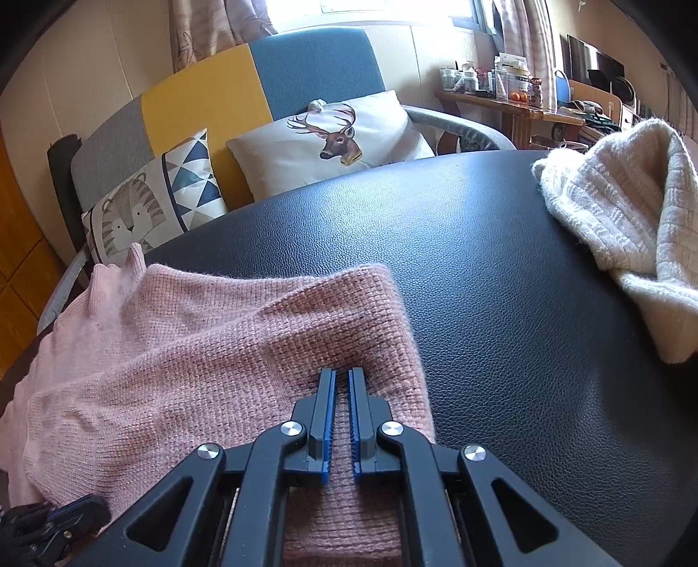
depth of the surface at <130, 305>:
182 millimetres
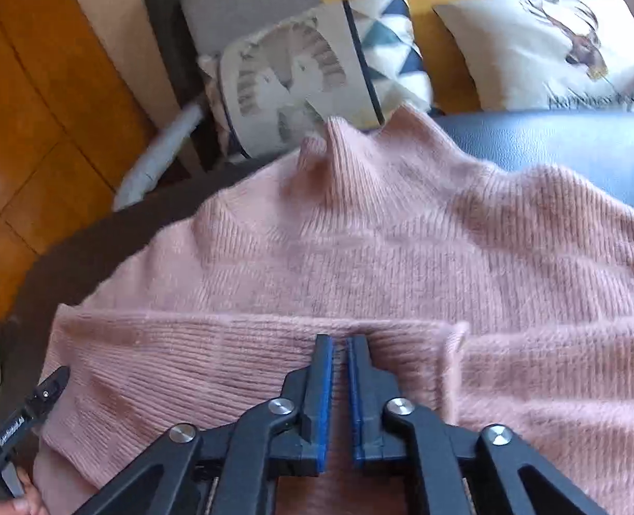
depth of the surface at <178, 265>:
205 millimetres
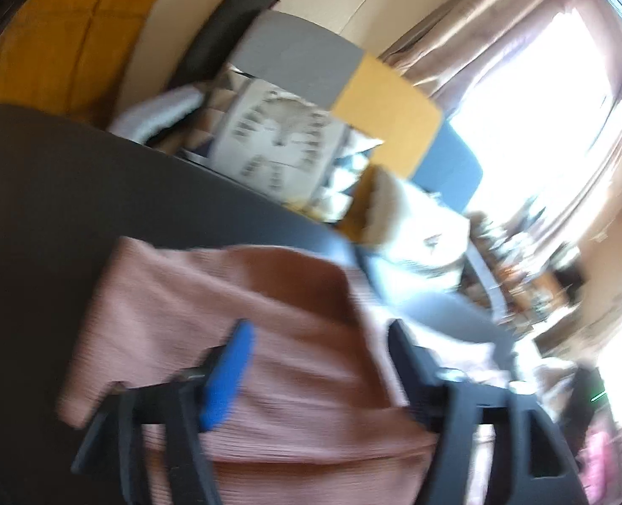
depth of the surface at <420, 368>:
80 millimetres
